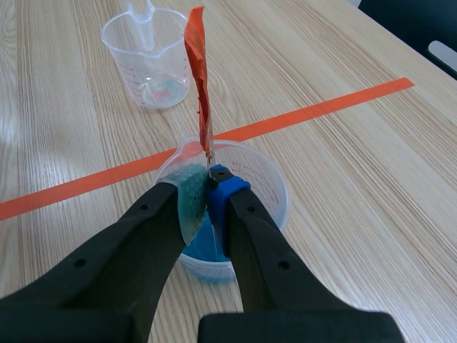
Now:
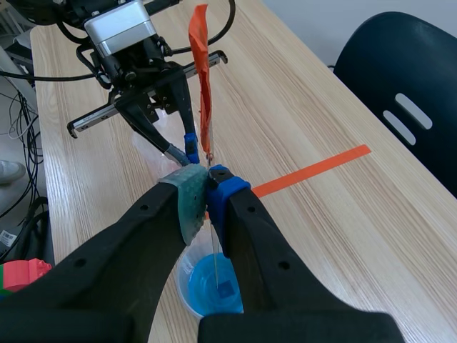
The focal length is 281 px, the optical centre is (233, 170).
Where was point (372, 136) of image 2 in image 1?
[413, 69]
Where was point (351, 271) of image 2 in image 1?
[407, 222]
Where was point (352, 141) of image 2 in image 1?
[389, 74]
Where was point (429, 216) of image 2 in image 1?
out of view
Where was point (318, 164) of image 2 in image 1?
[348, 97]
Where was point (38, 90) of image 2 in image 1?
out of view
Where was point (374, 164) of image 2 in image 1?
[420, 99]
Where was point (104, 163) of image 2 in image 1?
[69, 89]
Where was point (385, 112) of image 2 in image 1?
hidden
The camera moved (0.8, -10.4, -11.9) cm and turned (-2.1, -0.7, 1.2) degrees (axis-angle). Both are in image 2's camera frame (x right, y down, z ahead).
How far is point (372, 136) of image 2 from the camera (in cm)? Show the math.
In image 1: (413, 69)
Lens distortion: small
With the camera's turn undone = (413, 69) rotated by (2.1, 0.7, -1.2) degrees = (418, 52)
Parallax in y = 52 - 136 = -84 px
Pixels from centre = 52 - 170 = -118 px
Depth = (focal length · move down - pixels from centre · move ahead) / parallax = (281 · (-10.4) - (-118) · (-11.9)) / (-84) = (-2922.4 - 1404.2) / (-84) = -4326.6 / (-84) = 51.5 cm
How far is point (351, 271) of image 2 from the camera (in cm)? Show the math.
In image 1: (407, 222)
Lens distortion: small
With the camera's turn undone = (407, 222) rotated by (2.1, 0.7, -1.2) degrees = (412, 208)
Parallax in y = 208 - 271 = -63 px
Pixels from centre = 208 - 170 = 38 px
Depth = (focal length · move down - pixels from centre · move ahead) / parallax = (281 · (-10.4) - 38 · (-11.9)) / (-63) = (-2922.4 - (-452.2)) / (-63) = -2470.2 / (-63) = 39.2 cm
